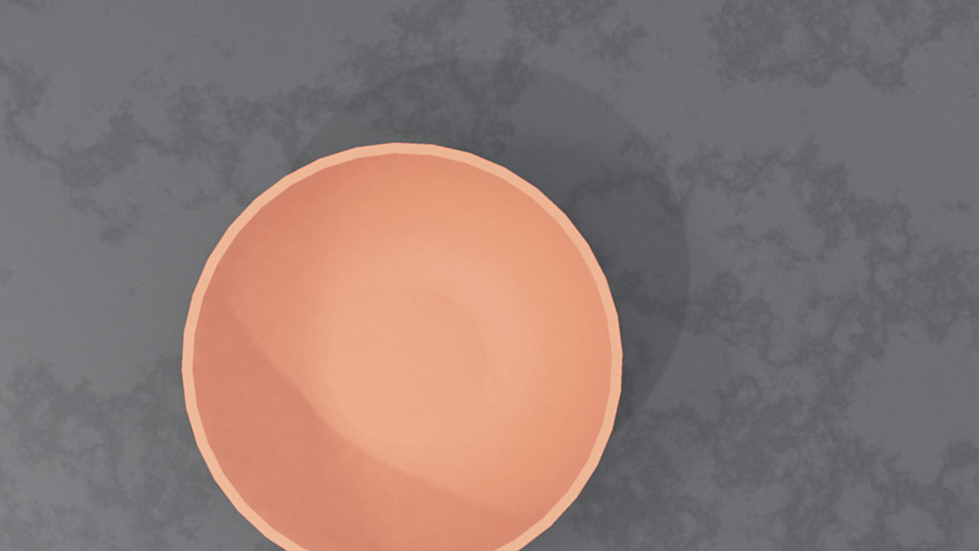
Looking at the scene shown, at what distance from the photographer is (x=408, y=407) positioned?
710 mm

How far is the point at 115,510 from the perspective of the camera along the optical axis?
0.712 meters

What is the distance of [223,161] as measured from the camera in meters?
0.719

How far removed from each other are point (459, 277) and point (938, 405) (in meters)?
0.154

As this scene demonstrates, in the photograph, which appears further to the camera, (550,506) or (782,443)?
(782,443)

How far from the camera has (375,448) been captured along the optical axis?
0.709 m

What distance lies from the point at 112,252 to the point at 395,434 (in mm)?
105

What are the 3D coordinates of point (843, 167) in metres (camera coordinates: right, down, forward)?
(0.111, -0.034, 0.720)

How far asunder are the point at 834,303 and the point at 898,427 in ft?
0.142

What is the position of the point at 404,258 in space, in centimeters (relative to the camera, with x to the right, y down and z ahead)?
(-2.6, -0.5, 71.2)

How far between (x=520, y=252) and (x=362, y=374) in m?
0.062

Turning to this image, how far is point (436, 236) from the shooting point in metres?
0.708

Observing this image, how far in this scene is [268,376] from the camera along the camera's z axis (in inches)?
27.70

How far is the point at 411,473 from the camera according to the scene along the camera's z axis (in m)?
0.708

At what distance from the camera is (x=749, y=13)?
723 mm

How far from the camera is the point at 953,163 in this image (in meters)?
0.720

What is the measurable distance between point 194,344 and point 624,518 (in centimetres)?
14.6

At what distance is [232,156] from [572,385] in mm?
129

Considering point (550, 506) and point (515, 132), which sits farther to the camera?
point (515, 132)

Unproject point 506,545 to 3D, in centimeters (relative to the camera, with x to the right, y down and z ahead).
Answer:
(0.5, 7.8, 66.3)
